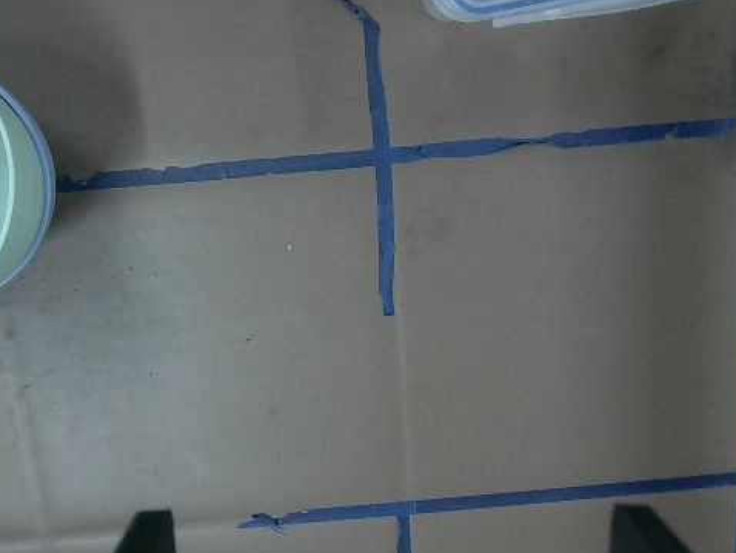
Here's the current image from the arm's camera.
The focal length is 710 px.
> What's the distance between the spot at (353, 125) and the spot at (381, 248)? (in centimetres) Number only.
7.8
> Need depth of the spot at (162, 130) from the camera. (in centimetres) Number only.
42.3
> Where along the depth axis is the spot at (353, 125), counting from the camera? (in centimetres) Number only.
42.8
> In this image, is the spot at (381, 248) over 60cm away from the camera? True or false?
false
